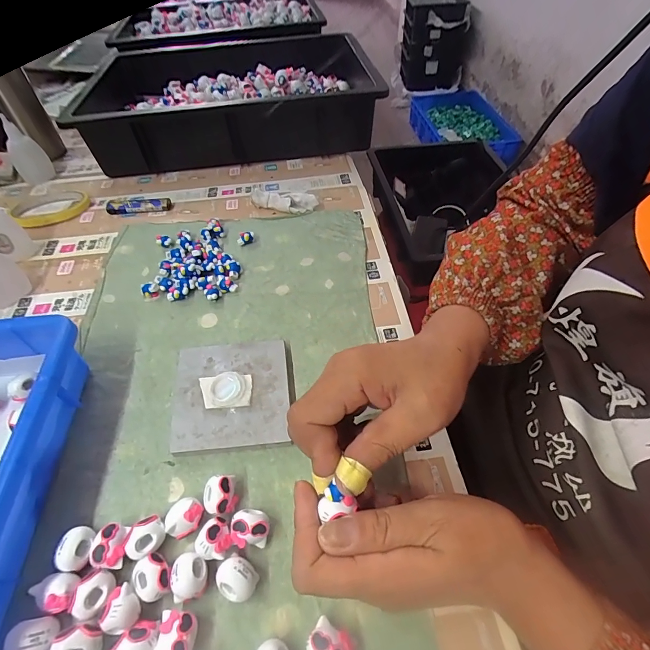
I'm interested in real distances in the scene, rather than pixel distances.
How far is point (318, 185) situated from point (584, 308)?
15.24 inches

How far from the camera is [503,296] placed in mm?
279

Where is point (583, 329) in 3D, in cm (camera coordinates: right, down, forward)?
(17.1, 0.3, 24.7)

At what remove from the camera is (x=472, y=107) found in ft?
6.465

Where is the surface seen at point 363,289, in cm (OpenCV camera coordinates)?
(4.2, -3.9, 40.4)

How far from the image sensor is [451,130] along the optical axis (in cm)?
190.9

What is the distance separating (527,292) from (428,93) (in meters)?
2.181

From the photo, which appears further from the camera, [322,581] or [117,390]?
[117,390]

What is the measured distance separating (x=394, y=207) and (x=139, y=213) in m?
0.576

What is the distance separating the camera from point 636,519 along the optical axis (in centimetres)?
19.4

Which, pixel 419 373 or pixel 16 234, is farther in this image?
pixel 16 234

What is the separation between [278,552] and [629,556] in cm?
20.3

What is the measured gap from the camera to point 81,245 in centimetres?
45.2

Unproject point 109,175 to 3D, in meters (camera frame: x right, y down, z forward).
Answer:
(-0.324, -0.225, 0.562)

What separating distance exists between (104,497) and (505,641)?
0.284 metres

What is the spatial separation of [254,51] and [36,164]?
0.394 meters

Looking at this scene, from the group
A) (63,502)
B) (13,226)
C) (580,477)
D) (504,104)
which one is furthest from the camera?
(504,104)

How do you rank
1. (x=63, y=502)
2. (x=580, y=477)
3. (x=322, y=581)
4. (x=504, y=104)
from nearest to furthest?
1. (x=322, y=581)
2. (x=580, y=477)
3. (x=63, y=502)
4. (x=504, y=104)

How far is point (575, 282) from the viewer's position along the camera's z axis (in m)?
0.253

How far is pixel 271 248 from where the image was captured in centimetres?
43.9

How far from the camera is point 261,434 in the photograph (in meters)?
0.300

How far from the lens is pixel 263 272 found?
0.422 meters

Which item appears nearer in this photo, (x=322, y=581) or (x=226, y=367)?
(x=322, y=581)
